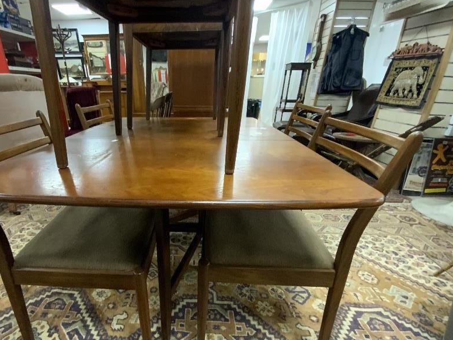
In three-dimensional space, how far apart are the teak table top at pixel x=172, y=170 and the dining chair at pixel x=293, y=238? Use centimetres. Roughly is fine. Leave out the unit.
37
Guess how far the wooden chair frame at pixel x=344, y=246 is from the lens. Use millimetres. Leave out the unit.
662
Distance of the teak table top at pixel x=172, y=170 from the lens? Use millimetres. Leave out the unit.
663
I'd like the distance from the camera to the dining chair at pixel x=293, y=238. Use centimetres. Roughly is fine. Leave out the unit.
77
